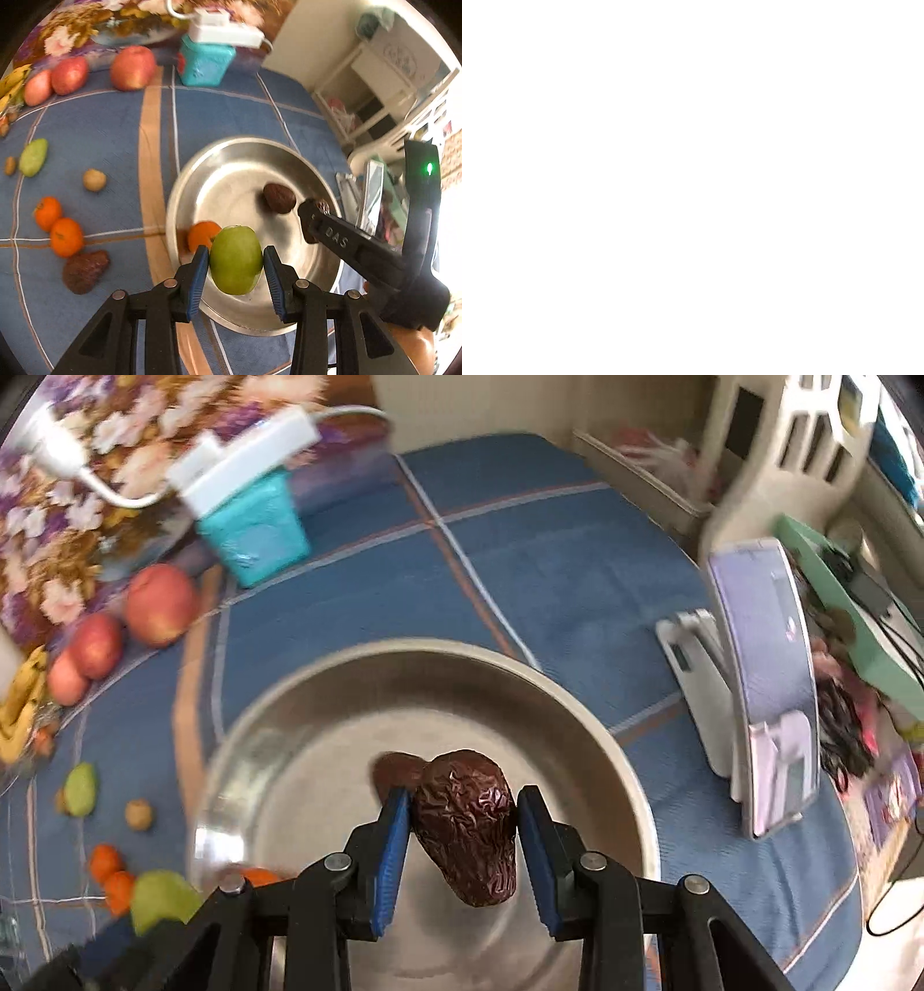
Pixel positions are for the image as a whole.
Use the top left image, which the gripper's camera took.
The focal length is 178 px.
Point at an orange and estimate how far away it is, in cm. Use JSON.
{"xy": [202, 235], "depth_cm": 15.6}
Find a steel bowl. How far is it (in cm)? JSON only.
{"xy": [315, 173], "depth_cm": 24.0}
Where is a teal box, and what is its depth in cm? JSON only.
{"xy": [204, 65], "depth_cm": 21.4}
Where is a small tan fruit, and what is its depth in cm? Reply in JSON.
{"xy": [95, 180], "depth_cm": 13.8}
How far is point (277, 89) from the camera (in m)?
0.350
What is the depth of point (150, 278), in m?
0.148
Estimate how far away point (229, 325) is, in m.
0.130
